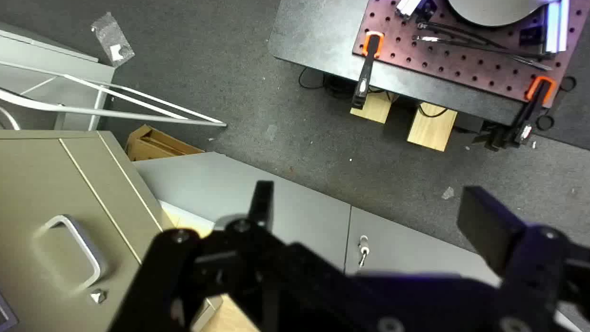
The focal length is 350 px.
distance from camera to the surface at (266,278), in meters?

0.094 m.

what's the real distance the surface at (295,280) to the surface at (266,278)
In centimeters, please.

Roughly 1.2 cm in a straight line.

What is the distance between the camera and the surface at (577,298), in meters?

I'd estimate 0.115 m.

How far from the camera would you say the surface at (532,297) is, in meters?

0.078 m from the camera.

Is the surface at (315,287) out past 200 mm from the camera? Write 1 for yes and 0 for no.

0

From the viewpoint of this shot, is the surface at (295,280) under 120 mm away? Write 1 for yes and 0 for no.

1

